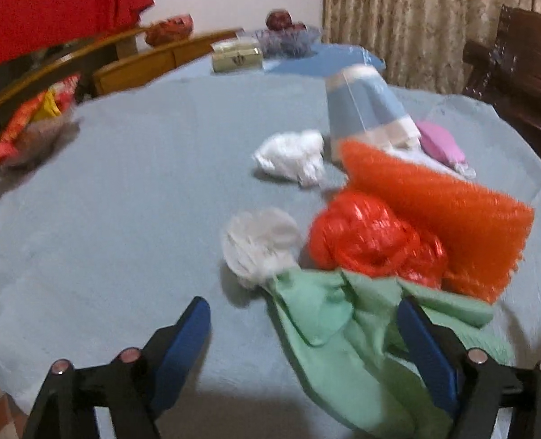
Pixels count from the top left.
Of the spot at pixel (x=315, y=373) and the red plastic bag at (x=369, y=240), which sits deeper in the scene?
I'd go with the red plastic bag at (x=369, y=240).
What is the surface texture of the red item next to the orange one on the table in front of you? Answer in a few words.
Crumpled and wrinkled
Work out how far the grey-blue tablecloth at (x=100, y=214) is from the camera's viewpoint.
The depth is 9.1 inches.
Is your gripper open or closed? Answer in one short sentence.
Your gripper is open.
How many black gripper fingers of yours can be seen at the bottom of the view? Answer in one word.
Two
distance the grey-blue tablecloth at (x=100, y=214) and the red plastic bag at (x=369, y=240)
I get 9.4 inches.
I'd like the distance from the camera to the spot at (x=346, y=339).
Maybe 4.6 inches.
